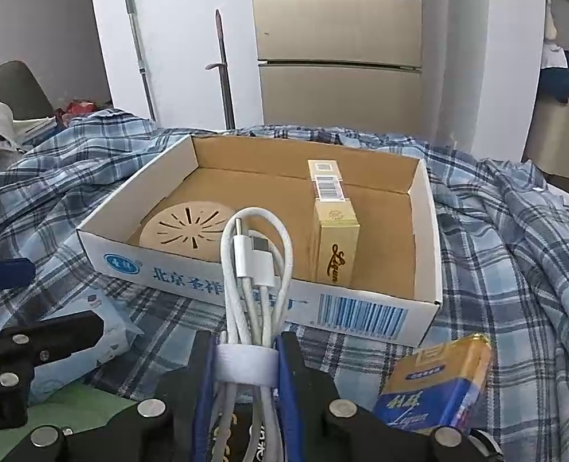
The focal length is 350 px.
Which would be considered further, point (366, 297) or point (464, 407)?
point (366, 297)

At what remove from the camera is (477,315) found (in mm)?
213

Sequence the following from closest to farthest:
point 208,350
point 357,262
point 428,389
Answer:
point 208,350 → point 428,389 → point 357,262

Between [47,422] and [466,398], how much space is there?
0.655 feet

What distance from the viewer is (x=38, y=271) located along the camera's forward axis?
0.811 ft

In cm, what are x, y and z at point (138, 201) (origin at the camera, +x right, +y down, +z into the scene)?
(-12.6, -2.7, 28.7)

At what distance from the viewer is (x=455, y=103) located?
4.305 feet

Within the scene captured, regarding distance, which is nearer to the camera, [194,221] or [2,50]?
[194,221]

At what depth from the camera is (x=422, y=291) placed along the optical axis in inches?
8.15

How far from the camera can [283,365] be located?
0.328 feet

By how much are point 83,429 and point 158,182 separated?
0.232 metres

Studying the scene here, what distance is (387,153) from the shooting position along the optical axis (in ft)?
1.039

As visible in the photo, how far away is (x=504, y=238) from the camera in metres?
0.264

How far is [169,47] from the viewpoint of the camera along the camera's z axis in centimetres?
148.7

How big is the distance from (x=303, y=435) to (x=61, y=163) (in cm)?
42.7

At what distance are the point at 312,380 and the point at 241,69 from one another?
166.0 cm

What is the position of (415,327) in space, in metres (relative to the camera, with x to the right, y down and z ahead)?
(0.074, 0.053, 0.183)

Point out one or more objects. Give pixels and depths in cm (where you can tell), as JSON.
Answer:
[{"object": "yellow pack", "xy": [437, 384], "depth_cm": 13.3}, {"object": "tissue pack", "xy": [115, 326], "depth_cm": 17.9}, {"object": "coiled white cable", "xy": [252, 269]}]
